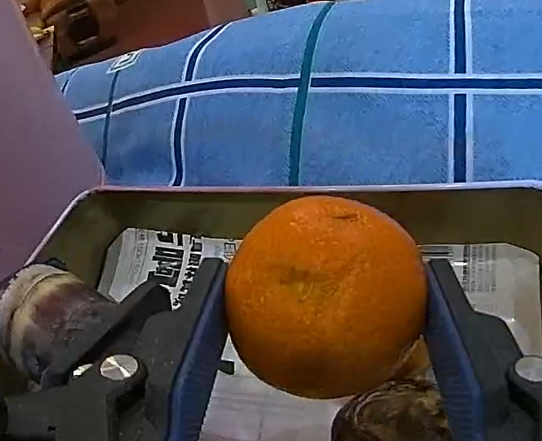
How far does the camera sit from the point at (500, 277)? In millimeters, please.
176 millimeters
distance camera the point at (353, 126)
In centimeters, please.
23.2 centimeters
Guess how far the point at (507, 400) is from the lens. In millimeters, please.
72 millimeters
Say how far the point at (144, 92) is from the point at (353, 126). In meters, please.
0.148 meters
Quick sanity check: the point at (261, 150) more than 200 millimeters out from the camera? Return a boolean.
True
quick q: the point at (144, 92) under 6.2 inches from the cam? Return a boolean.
False
